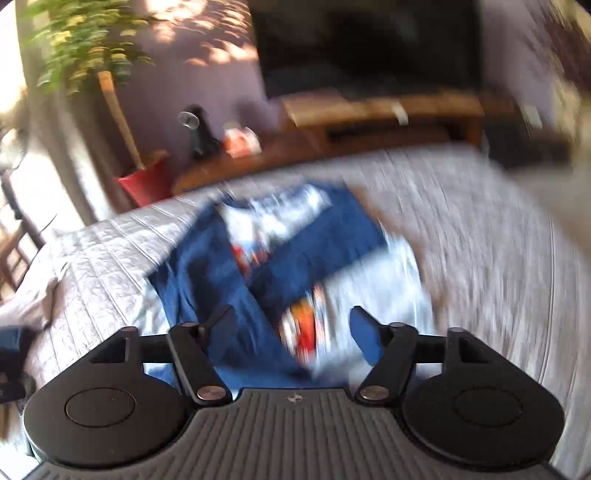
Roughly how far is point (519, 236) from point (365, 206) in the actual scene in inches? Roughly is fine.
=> 10 inches
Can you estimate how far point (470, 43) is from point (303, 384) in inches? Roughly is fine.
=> 57 inches
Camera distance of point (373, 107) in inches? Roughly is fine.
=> 36 inches
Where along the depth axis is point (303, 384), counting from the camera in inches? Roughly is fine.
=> 9 inches
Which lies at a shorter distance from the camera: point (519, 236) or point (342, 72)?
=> Point (519, 236)
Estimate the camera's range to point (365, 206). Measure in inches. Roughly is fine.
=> 17 inches
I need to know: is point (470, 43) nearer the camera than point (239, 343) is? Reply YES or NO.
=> NO
